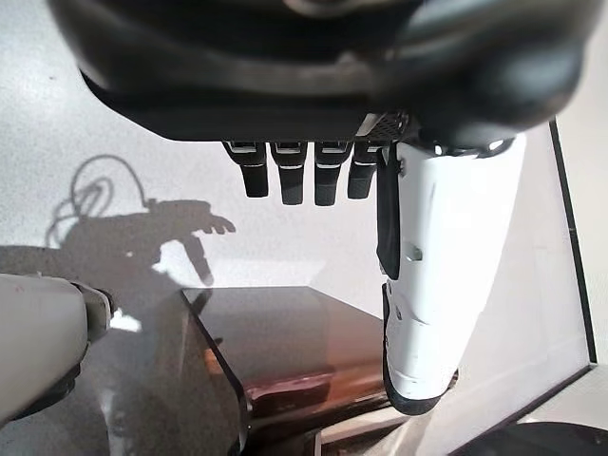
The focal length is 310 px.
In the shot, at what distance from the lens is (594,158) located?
4.246 ft

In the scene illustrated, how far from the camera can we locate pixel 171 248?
56.1 centimetres

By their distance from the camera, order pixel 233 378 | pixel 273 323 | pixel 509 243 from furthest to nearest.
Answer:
pixel 509 243, pixel 273 323, pixel 233 378

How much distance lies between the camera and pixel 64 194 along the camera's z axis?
0.491 metres

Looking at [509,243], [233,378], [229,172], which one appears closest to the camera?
[233,378]

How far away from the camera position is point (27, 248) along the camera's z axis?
1.514 feet

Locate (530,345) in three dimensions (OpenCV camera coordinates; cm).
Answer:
(77.4, 43.3, 111.7)

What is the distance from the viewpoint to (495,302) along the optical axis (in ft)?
3.437

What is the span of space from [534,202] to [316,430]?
1.403 m

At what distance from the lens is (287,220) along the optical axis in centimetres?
69.8

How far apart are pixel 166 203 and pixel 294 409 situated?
1.481 feet

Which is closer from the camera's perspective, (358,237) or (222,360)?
(222,360)

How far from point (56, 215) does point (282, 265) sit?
15.70 inches

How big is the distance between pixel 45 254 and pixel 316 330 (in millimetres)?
429

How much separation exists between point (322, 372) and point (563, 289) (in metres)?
1.472

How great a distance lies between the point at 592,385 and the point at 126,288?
1581 mm

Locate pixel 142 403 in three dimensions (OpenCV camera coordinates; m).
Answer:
(-0.287, 0.298, 0.518)

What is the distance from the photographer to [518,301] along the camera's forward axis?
1.119m

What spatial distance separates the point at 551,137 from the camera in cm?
144.6

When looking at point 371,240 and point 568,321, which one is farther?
point 568,321

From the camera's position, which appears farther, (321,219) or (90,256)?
(321,219)

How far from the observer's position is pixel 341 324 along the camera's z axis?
41.9cm

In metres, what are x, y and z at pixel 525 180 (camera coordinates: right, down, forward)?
(0.871, -0.179, 1.284)
